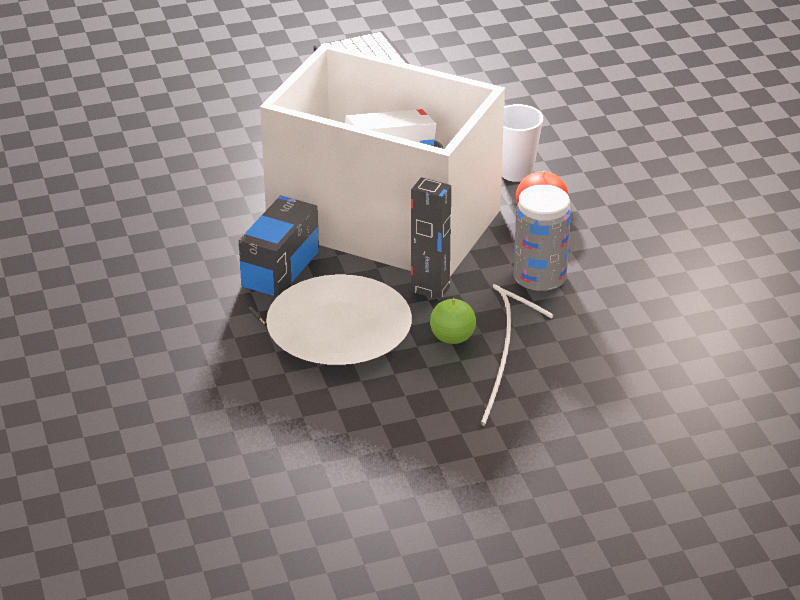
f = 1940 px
The spot at pixel (361, 15) appears at a camera distance of 3.5 m.
The spot at pixel (505, 348) appears at a camera distance of 2.7 m.
The cup near (520, 141) appears at a camera distance of 3.0 m.
The box near (430, 237) appears at a camera distance of 2.8 m.
The spot at pixel (86, 309) appears at a camera distance of 2.8 m.
The spot at pixel (554, 184) appears at a camera distance of 2.9 m.
